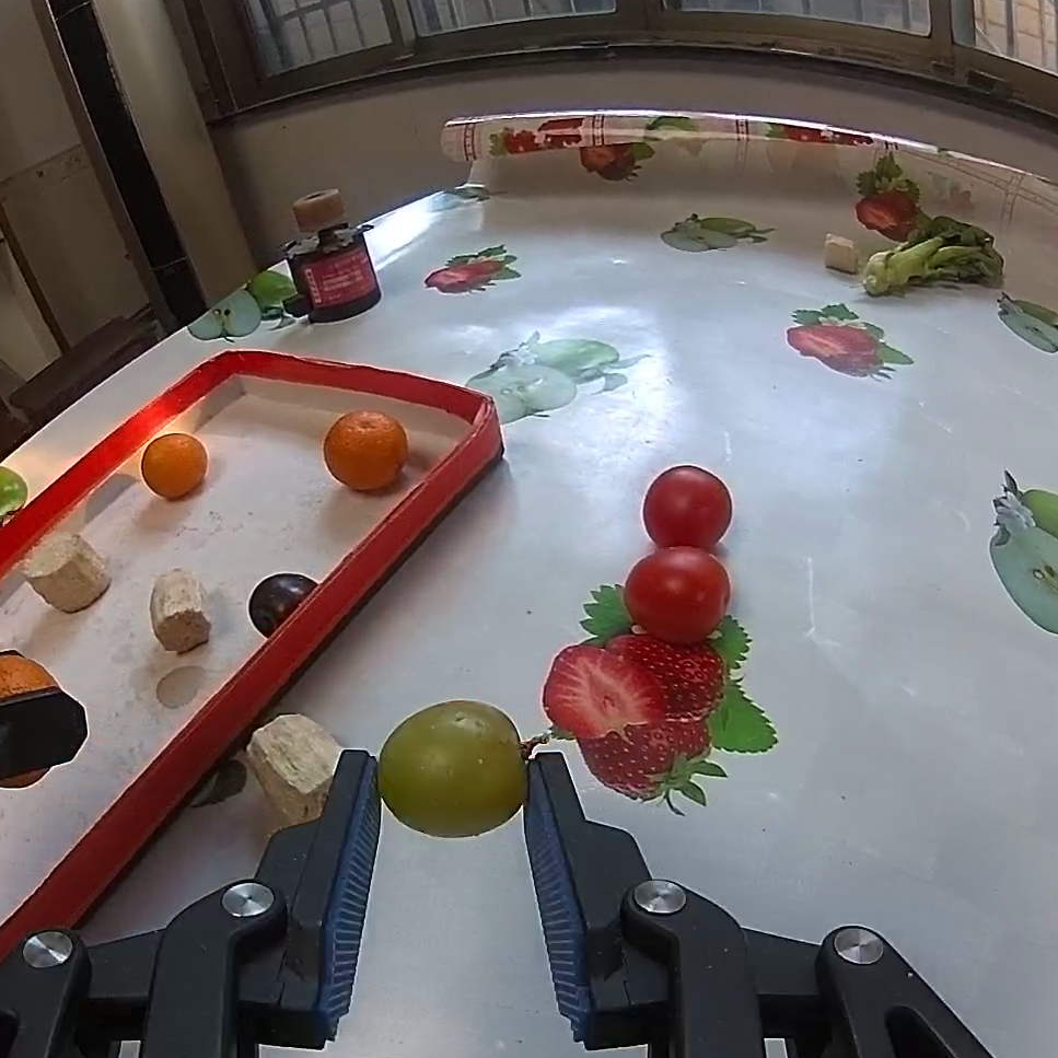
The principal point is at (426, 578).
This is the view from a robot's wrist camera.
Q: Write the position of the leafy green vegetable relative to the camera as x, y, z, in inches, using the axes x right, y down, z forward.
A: (13.4, -9.2, 13.2)
